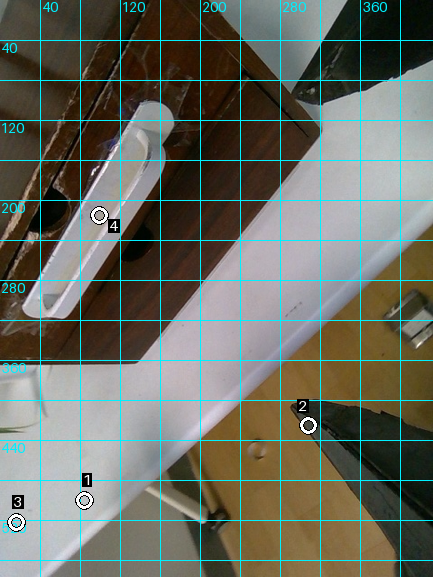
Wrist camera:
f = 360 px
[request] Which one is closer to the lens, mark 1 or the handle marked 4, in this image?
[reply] the handle marked 4
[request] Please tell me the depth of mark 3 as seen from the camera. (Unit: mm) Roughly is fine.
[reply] 634mm
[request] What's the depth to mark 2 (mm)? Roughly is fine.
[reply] 90mm
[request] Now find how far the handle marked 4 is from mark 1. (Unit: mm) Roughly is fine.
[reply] 446mm
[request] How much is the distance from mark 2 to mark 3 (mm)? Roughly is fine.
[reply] 770mm
